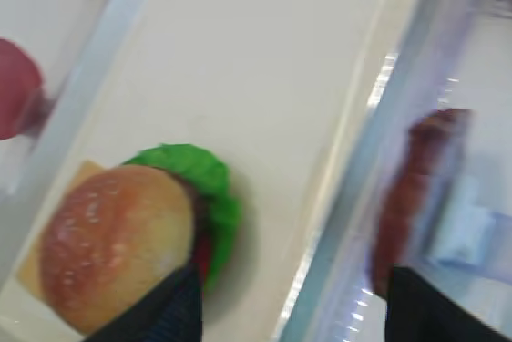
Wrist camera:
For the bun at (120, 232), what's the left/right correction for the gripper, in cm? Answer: The left/right gap between the gripper fingers and the bun at (120, 232) measures 9.5 centimetres left.
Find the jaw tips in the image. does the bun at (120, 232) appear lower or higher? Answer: In the image, the bun at (120, 232) appears higher than the jaw tips.
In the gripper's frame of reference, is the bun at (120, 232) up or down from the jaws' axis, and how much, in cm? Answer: The up/down move of the end effector in its own frame that lines it up with the bun at (120, 232) is 3.7 centimetres down.
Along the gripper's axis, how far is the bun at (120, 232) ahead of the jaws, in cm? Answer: To be level with the bun at (120, 232), the gripper must still advance 12.1 centimetres.
